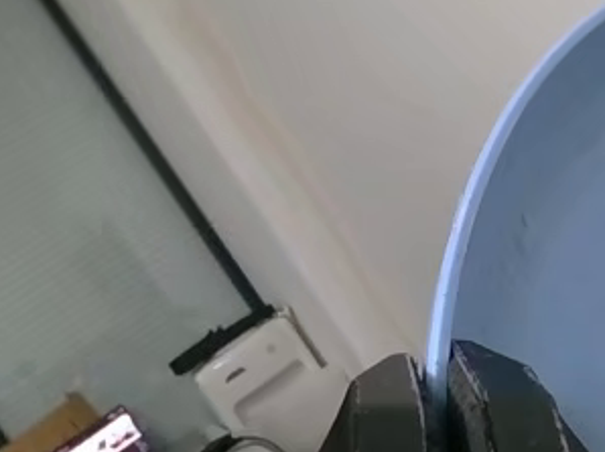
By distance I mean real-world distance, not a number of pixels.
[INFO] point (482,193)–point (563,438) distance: 44 mm
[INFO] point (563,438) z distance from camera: 72 mm
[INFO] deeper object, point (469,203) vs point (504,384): Point (469,203)
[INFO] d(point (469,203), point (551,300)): 28 mm
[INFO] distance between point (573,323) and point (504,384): 50 mm
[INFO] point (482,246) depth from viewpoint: 114 mm
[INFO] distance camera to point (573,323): 124 mm
